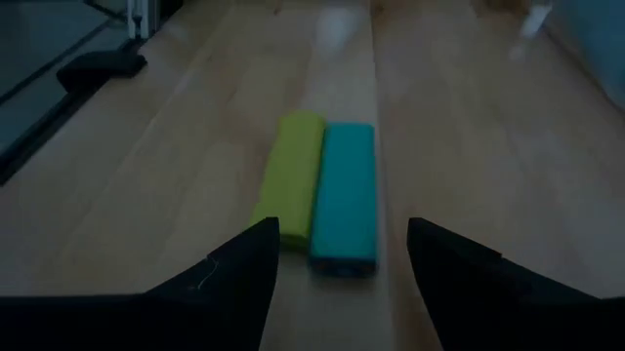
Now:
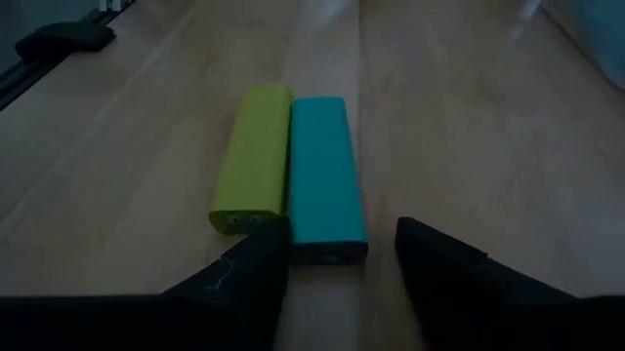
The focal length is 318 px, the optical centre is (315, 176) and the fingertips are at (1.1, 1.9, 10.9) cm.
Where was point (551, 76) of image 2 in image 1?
[554, 94]
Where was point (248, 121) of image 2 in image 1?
[286, 145]
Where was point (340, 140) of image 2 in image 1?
[370, 163]
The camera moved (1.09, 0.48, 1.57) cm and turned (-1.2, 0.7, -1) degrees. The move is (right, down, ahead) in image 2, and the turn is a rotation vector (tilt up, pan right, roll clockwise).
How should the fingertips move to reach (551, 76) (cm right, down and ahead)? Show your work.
Same point in image 1: (554, 94)
Lens distortion: small
Corrected for the turn = (554, 94) rotated by (1.2, -0.7, 1) degrees = (551, 92)
Parallax in y = 92 - 76 = 16 px
Pixels from centre = 92 - 176 = -84 px
Depth = (focal length × move down - pixels from centre × move ahead) / parallax = (318 × 0.48 - (-84) × 1.57) / 16 = (152.64 - (-131.88)) / 16 = 284.52 / 16 = 17.8 cm
Right of the camera ≈ 13.4 cm
Down from the camera ≈ -5.7 cm
From the fingertips = (right, down, depth) - fingertips = (13.4, -5.7, 17.8) - (1.1, 1.9, 10.9) = (12.3, -7.6, 6.9) cm
If I closed now, would that point be between the fingertips? no
